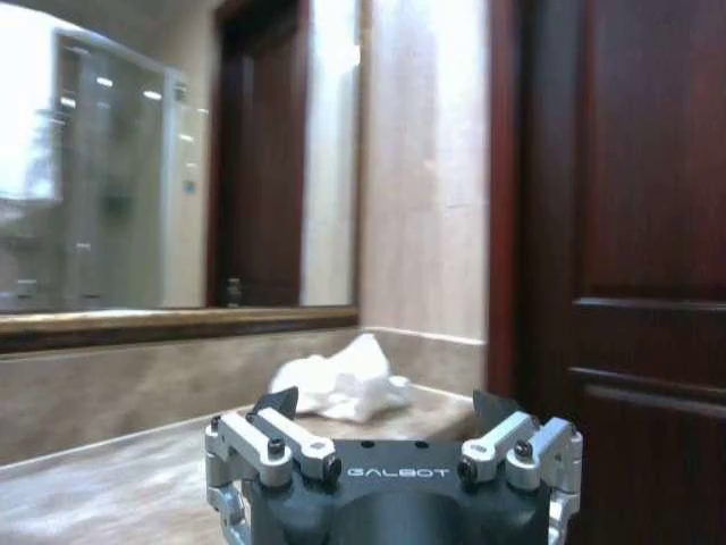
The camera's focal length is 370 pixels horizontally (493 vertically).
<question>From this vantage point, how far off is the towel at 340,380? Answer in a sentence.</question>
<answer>I'd estimate 77.0 centimeters.</answer>
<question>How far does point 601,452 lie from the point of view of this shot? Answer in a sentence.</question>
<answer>It's roughly 86.0 centimeters from the lens.</answer>
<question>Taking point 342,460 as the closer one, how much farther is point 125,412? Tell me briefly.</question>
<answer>Estimated 48.8 centimeters.</answer>
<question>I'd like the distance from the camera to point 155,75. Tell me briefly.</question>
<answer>202.9 centimeters or so.</answer>
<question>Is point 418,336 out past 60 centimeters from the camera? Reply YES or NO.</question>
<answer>YES.</answer>
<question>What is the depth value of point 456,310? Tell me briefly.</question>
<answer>Depth: 99.8 centimeters.</answer>
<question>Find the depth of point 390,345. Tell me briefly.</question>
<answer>110.4 centimeters from the camera.</answer>
